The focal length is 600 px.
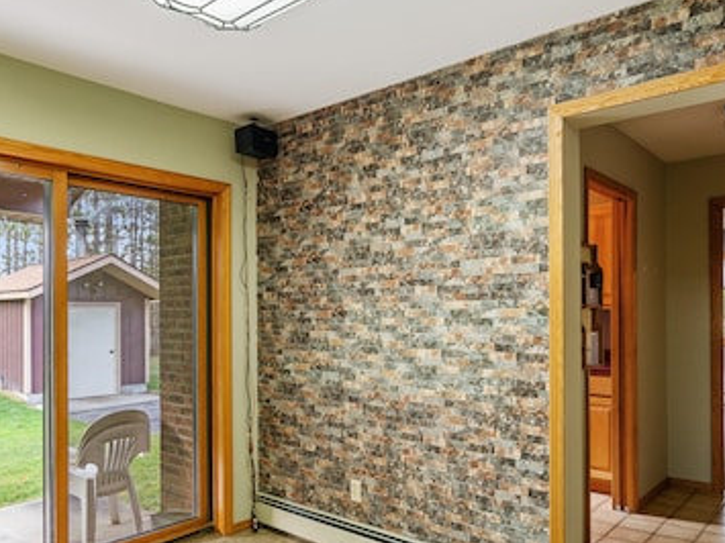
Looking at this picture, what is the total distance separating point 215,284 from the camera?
369 centimetres

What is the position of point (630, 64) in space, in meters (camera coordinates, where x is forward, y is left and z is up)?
(2.41, -1.03, 0.79)

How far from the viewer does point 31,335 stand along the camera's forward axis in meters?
2.93

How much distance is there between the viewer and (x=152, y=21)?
2.49 metres

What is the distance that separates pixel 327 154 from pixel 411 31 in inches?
40.1

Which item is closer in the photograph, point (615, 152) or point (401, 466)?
point (401, 466)

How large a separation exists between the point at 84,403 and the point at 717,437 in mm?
4305

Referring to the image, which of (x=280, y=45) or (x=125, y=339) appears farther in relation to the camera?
(x=125, y=339)

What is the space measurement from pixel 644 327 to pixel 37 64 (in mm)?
4037

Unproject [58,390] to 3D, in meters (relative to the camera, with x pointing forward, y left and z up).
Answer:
(2.95, 1.52, -0.60)

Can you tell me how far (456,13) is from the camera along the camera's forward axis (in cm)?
244

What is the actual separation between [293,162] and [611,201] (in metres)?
2.21

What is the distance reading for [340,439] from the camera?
3294mm

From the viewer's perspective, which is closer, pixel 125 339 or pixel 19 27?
pixel 19 27

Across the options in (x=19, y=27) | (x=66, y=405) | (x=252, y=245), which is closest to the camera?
(x=19, y=27)

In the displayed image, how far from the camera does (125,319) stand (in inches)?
132

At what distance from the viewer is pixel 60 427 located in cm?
295

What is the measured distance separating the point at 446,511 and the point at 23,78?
284cm

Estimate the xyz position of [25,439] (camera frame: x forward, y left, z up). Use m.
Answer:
(2.90, 1.66, -0.83)

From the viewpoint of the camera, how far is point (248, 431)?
371 cm

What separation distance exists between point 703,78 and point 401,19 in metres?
1.14

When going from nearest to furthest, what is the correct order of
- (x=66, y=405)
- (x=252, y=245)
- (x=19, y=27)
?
(x=19, y=27) → (x=66, y=405) → (x=252, y=245)

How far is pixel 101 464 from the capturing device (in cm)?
318
